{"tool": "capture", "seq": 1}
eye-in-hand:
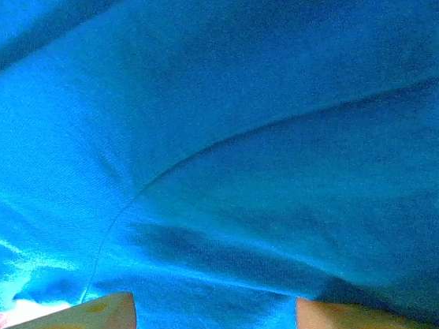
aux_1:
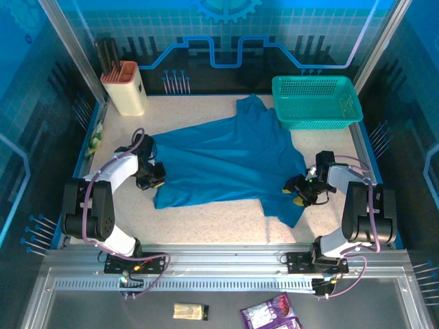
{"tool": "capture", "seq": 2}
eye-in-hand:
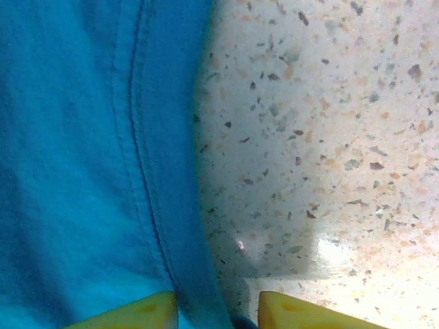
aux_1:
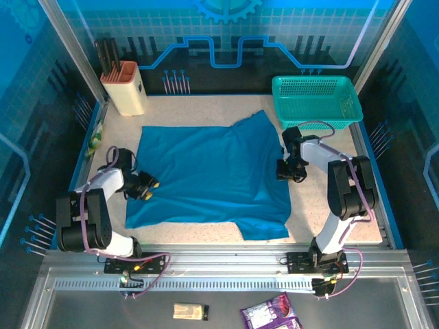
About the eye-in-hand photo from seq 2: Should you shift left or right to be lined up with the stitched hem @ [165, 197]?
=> I'm going with left.
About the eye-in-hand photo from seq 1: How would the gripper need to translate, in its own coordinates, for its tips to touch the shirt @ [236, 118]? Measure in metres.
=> Head 0.004 m right, 0.056 m up and 0.001 m forward.
